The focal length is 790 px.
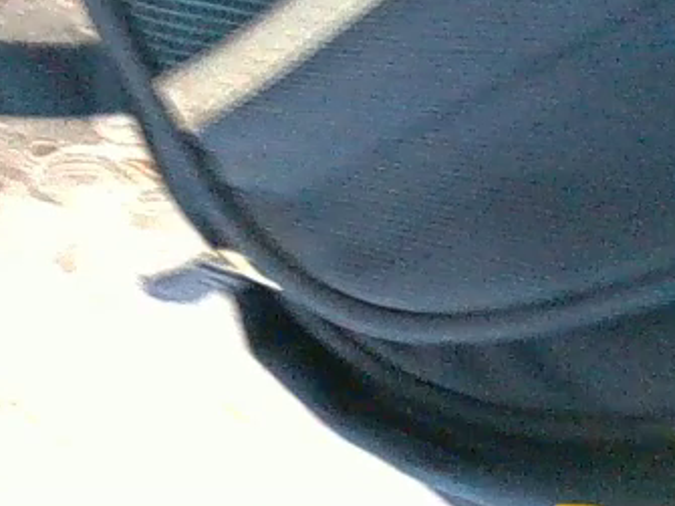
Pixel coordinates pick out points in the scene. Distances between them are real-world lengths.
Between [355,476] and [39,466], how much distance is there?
14.6cm

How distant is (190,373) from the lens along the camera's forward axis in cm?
26.0

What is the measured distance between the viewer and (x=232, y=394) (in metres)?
0.25

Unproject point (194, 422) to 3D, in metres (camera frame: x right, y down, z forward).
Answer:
(-0.046, 0.055, 0.262)

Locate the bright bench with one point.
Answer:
[25, 412]

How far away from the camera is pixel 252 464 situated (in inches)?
9.81

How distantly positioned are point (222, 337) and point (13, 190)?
0.11 m

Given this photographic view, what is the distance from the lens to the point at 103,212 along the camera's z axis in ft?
0.90

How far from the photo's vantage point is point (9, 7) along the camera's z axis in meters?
0.29

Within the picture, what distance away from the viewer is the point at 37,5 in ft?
0.93

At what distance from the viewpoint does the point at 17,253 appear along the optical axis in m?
0.30

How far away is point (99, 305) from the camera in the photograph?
0.28m

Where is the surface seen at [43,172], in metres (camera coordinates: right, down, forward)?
(-0.103, -0.028, 0.291)
